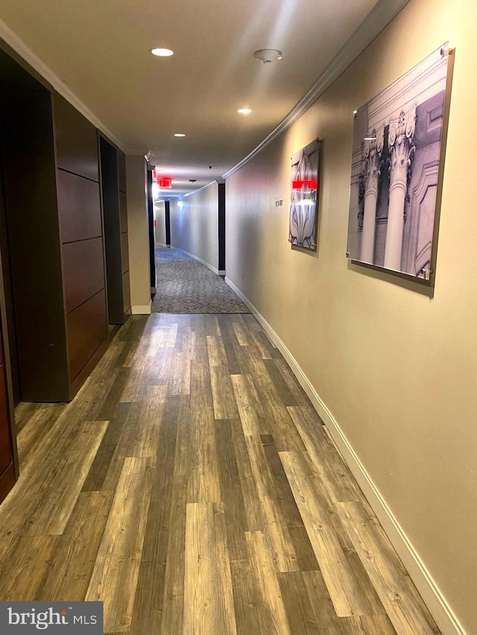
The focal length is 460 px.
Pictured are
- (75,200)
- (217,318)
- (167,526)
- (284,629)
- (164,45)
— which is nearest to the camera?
(284,629)

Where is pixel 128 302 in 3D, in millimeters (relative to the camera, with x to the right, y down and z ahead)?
(-1624, -220, 6836)

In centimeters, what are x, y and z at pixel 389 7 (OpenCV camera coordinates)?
(68, -141, 210)

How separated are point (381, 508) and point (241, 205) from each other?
21.1ft

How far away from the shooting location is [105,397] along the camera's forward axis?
149 inches

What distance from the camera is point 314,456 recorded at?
9.49ft

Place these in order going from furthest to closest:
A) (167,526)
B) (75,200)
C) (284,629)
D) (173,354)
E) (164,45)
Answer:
(173,354) → (75,200) → (164,45) → (167,526) → (284,629)

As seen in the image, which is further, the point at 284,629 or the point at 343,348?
the point at 343,348

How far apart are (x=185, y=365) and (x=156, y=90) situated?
2.47m

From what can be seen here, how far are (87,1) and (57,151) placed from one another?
136 centimetres

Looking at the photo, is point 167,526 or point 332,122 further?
point 332,122

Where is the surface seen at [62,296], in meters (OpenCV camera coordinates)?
(-1.31, -0.16, 3.45)

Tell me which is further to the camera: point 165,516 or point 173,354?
point 173,354

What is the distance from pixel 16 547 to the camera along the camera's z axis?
2.05 meters

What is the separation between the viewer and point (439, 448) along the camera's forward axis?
1.70 m

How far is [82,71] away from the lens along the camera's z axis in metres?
3.11

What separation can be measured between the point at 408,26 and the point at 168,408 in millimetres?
2829

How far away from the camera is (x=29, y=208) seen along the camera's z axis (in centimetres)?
328

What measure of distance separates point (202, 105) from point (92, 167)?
1274 mm

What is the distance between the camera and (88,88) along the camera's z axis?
3494 millimetres

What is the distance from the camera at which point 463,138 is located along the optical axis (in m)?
1.53

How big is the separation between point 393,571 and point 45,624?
137cm

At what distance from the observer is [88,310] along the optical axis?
4.28 meters
